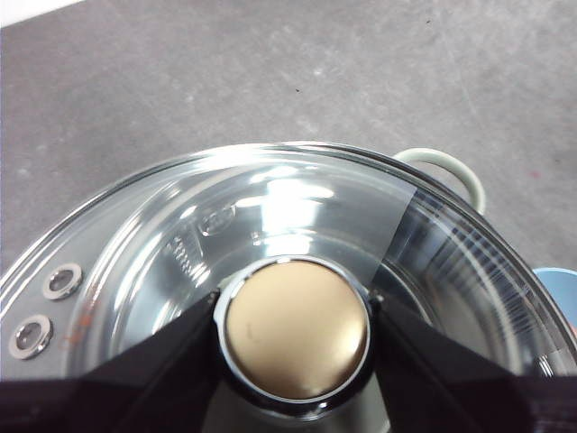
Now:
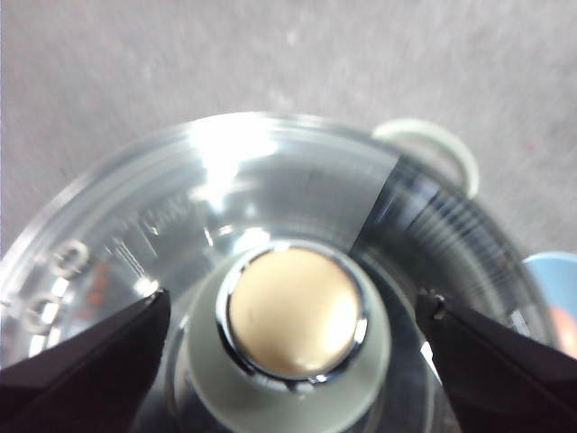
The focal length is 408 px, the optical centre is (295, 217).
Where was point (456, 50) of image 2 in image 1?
[467, 87]
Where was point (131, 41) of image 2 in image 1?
[176, 72]
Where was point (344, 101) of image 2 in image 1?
[365, 129]
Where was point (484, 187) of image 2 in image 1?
[492, 208]
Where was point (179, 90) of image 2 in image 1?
[218, 116]
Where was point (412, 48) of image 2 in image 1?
[426, 84]
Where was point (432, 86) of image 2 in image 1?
[444, 118]
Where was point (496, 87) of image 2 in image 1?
[503, 121]
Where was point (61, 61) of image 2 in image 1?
[115, 88]
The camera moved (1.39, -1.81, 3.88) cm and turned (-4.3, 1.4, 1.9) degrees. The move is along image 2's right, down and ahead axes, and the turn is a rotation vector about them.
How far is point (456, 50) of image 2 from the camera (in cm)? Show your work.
Same point in image 1: (467, 87)
Lens distortion: small
Corrected for the turn = (467, 87) rotated by (4.3, -1.4, -1.9) degrees = (455, 48)
Disparity in y = 48 - 50 = -2 px, too small to triangulate
Depth by eye ~ 44.8 cm
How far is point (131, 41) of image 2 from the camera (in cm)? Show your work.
Same point in image 1: (176, 72)
Lens distortion: small
Corrected for the turn = (176, 72) rotated by (4.3, -1.4, -1.9) degrees = (156, 40)
Disparity in x = 156 - 131 = 25 px
Pixels from centre = 156 - 295 = -139 px
Depth = (focal length * move right - pixels from centre * move ahead) / disparity = (408 * 1.39 - (-139) * 3.88) / 25 = (567.12 - (-539.32)) / 25 = 1106.44 / 25 = 44.3 cm
